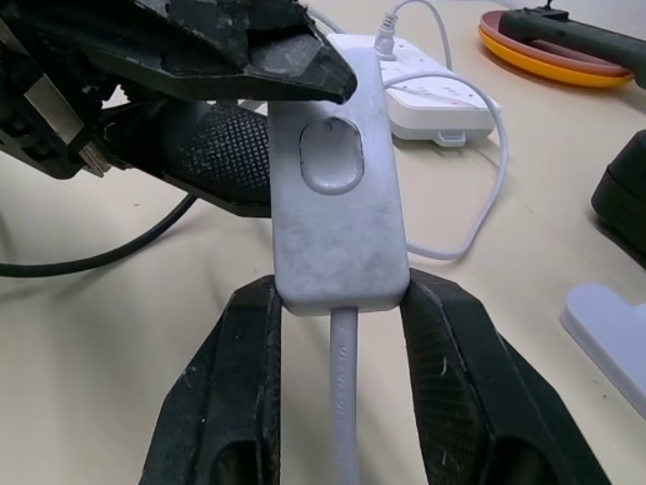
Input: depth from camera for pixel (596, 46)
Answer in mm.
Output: 570mm
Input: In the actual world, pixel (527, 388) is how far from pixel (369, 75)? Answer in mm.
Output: 68mm
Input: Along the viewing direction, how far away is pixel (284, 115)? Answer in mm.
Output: 98mm
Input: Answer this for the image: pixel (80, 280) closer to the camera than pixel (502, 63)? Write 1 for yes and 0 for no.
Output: 1
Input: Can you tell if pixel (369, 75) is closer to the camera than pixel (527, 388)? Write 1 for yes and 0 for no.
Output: 0
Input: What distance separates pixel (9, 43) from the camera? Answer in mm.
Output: 99mm
